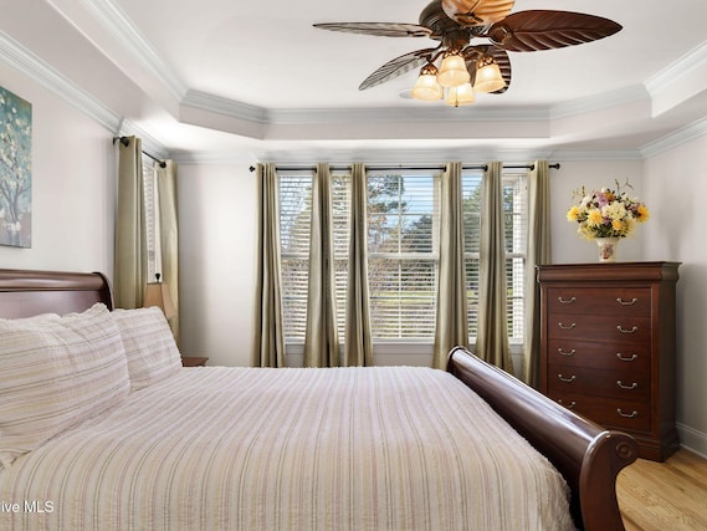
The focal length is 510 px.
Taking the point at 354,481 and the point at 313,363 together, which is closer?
the point at 354,481

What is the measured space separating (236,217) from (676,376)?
377 centimetres

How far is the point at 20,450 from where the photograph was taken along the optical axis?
4.93 ft

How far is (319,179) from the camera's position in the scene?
4.49 m

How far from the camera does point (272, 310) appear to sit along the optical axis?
441cm

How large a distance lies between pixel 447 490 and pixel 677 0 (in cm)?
253

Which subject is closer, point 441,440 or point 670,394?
point 441,440

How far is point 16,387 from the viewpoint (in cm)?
157

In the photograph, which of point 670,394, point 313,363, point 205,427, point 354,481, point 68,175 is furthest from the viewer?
point 313,363

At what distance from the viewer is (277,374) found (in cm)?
275

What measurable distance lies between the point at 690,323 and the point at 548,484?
10.1 ft

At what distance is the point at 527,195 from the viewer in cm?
461

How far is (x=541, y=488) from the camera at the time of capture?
143 centimetres

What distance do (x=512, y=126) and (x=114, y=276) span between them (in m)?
3.23

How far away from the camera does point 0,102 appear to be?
2369 mm

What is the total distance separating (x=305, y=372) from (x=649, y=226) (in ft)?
11.0

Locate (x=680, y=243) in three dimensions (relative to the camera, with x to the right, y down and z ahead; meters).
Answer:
(2.50, -0.17, 3.98)

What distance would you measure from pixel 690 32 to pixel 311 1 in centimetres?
206

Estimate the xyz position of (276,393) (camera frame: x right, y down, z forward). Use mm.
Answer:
(-348, 576, 2283)

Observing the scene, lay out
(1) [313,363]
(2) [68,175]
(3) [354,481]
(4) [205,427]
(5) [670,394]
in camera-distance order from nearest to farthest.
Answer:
(3) [354,481] < (4) [205,427] < (2) [68,175] < (5) [670,394] < (1) [313,363]

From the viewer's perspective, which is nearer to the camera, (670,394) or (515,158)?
(670,394)

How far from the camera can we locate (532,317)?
176 inches

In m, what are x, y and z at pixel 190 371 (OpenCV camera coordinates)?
(-0.92, 0.60, 2.86)
